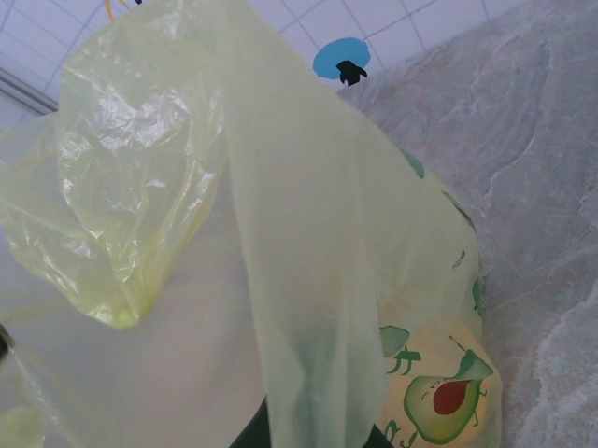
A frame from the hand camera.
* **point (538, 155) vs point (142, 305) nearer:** point (142, 305)
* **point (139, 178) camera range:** 160 mm
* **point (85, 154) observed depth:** 162 mm
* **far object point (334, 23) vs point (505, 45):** point (334, 23)
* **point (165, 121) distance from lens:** 152 mm
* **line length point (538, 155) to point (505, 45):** 149 mm
